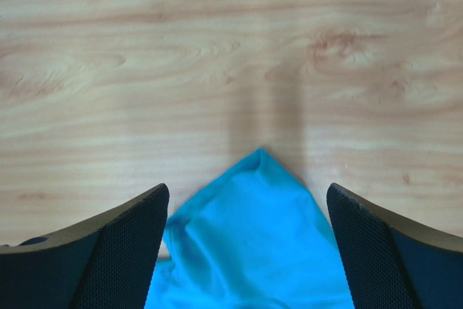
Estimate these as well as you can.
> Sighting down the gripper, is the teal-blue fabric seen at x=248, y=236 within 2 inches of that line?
no
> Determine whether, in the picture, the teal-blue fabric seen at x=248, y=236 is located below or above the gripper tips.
below
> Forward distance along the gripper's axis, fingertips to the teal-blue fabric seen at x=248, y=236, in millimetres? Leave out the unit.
16
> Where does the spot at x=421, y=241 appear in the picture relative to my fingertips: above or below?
below
